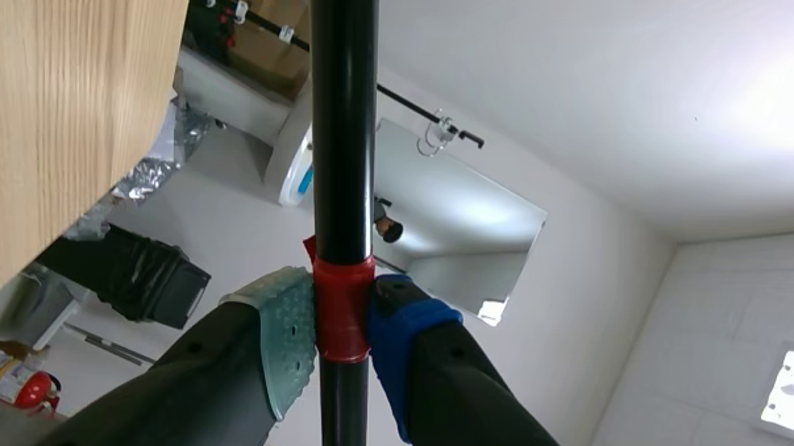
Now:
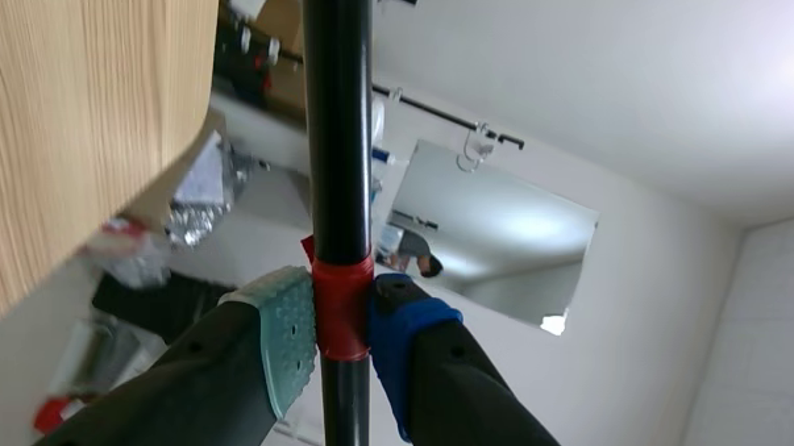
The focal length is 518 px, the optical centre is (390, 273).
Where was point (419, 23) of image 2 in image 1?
[395, 1]
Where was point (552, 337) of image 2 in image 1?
[489, 325]
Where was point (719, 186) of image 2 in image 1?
[660, 200]
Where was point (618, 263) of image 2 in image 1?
[558, 262]
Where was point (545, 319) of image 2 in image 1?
[486, 303]
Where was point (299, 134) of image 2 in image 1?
[262, 99]
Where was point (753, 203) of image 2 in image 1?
[688, 220]
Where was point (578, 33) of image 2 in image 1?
[549, 38]
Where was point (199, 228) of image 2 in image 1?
[145, 186]
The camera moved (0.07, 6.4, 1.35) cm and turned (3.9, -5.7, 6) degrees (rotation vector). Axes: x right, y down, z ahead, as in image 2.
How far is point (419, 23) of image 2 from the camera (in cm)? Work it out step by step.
Same point in image 1: (395, 1)
Lens distortion: small
With the camera's turn undone = (395, 1) rotated by (-3.9, 5.7, -6) degrees = (420, 42)
Shift in y = 42 - 23 = 19 px
Pixels from centre = 42 - 273 = -231 px
Depth = (focal length * move down - pixels from centre * move ahead) / shift = (518 * 6.4 - (-231) * 1.35) / 19 = (3315.2 - (-311.85)) / 19 = 3627.05 / 19 = 190.9 cm
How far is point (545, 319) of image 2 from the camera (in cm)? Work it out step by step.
Same point in image 1: (486, 303)
Lens distortion: small
With the camera's turn undone = (486, 303) rotated by (-3.9, 5.7, -6) degrees = (546, 326)
Shift in y = 326 - 319 = 7 px, too small to triangulate
Depth by eye: about 242.2 cm
